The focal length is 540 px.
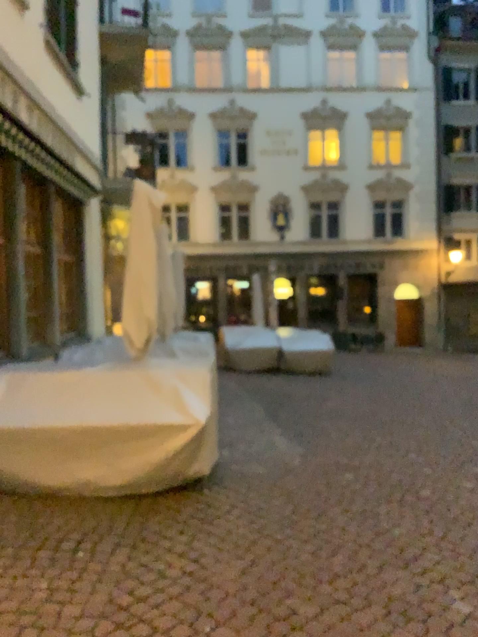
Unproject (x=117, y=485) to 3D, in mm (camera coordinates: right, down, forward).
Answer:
(-857, 1231, 3816)

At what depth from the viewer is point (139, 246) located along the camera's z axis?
4336mm

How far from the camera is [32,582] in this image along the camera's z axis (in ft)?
8.84

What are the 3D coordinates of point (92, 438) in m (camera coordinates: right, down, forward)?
(-1.04, 0.90, 3.83)

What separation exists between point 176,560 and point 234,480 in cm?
138

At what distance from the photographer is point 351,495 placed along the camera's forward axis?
4129mm

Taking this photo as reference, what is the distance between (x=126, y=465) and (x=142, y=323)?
115 cm

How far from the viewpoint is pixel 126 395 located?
4.00 meters

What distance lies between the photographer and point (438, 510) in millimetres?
3902

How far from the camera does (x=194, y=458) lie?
13.0 ft

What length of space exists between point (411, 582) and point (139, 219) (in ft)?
10.3

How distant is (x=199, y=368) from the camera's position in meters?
4.27

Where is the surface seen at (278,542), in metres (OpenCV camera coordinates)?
(0.25, 1.39, 3.25)

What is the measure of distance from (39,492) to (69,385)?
78cm

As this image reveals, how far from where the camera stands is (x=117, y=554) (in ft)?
9.88

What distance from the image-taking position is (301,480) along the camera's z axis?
4402 mm
